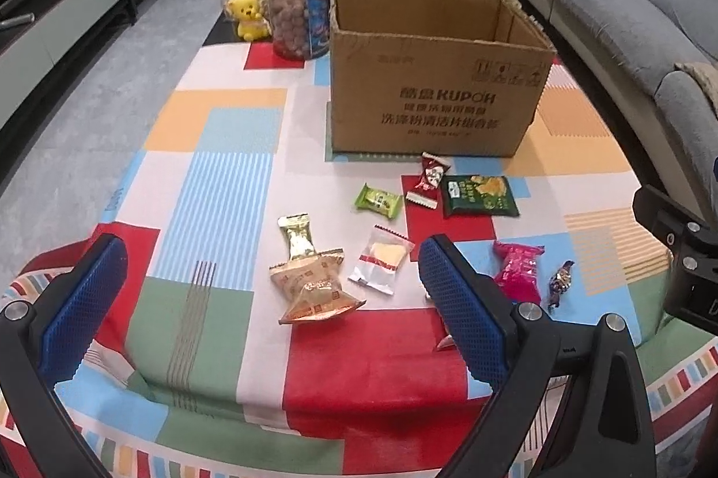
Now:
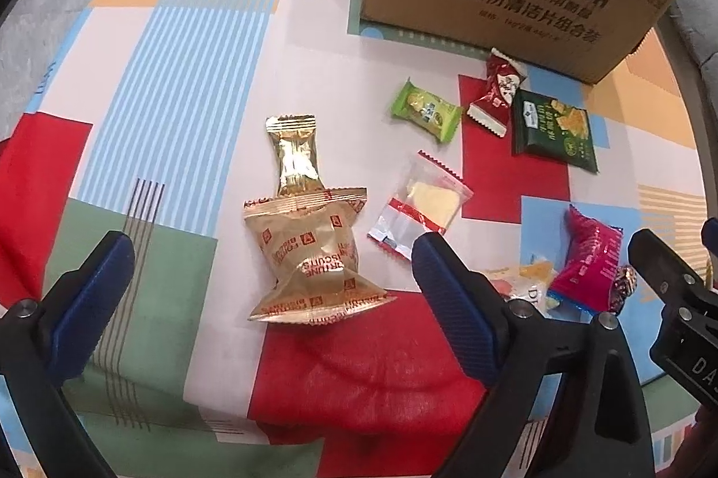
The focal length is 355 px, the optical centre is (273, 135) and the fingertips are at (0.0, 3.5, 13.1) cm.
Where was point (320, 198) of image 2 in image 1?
[315, 258]
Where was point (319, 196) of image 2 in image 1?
[315, 257]
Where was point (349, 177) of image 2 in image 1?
[332, 245]
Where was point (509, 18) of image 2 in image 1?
[428, 130]
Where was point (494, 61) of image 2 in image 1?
[425, 160]
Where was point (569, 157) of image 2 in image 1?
[490, 210]
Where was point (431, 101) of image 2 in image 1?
[380, 194]
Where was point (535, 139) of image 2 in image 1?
[458, 204]
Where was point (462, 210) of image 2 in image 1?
[409, 256]
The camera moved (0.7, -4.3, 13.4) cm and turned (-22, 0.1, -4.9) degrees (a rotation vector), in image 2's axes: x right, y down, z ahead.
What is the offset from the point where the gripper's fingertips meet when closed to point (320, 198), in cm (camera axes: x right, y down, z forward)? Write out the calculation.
In image 1: (315, 258)
Lens distortion: too large to triangulate
Depth by eye ≈ 18.9 cm
Right of the camera = (x - centre x) · depth / focal length = (320 - 273) · 18.9 / 355 = 2.5 cm
Down from the camera = (y - centre y) · depth / focal length = (198 - 135) · 18.9 / 355 = 3.4 cm
Offset = (right, down, depth) - fingertips = (2.5, 3.4, 18.9) - (0.0, 3.5, 13.1) = (2.5, -0.1, 5.8) cm
Between the fingers? no
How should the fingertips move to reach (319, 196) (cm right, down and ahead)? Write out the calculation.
In image 1: (315, 257)
Lens distortion: too large to triangulate
Depth by eye ≈ 19.2 cm
Right of the camera = (x - centre x) · depth / focal length = (319 - 273) · 19.2 / 355 = 2.5 cm
Down from the camera = (y - centre y) · depth / focal length = (196 - 135) · 19.2 / 355 = 3.3 cm
Offset = (right, down, depth) - fingertips = (2.5, 3.3, 19.2) - (0.0, 3.5, 13.1) = (2.5, -0.2, 6.1) cm
Between the fingers? no
